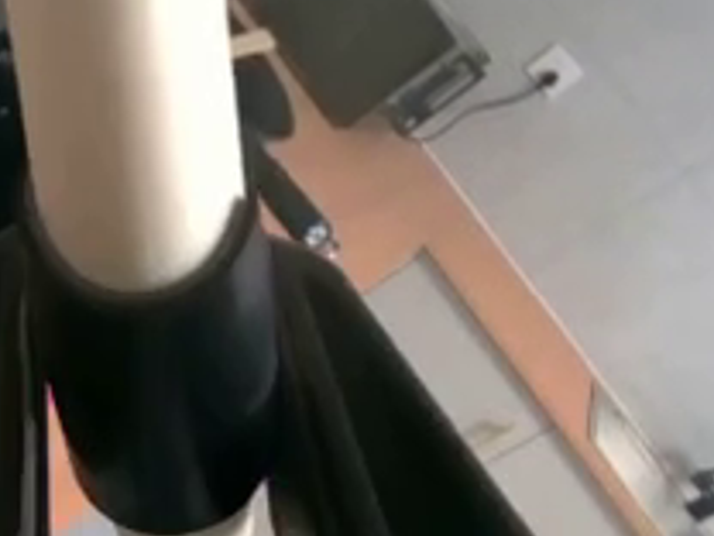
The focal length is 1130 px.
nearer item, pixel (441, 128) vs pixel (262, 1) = Pixel (262, 1)
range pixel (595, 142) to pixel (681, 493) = 0.7 m
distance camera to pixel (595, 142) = 2.2 m
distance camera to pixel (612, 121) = 2.2 m
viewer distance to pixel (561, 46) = 2.2 m
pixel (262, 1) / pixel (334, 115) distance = 0.2 m
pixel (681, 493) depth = 2.2 m
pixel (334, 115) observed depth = 1.9 m
